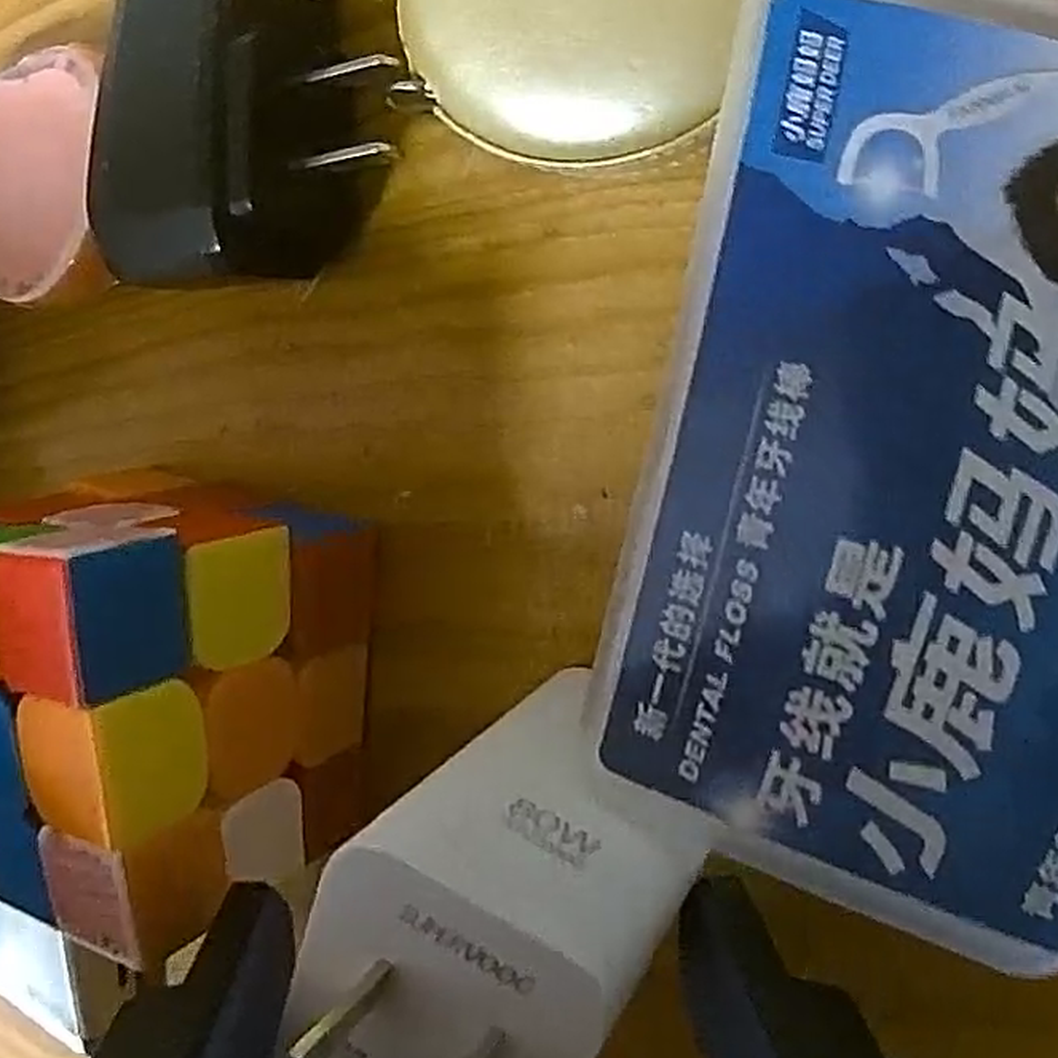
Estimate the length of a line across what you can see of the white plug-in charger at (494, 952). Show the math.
Physical span ~ 3.0 cm
Edge pixels: (331, 857), (617, 1023)
Apparent span = sqrt((617 - 331)**2 + (1023 - 857)**2) = 331 px
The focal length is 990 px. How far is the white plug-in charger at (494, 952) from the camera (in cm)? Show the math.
Distance = focal length * physical span / apparent span = 990 * 3.0 / 331 = 9.0 cm
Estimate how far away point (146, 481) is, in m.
0.158
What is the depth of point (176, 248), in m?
0.122
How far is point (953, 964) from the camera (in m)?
0.120
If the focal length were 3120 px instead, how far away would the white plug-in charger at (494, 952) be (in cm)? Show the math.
Distance = focal length * physical span / apparent span = 3120 * 3.0 / 331 = 28.3 cm
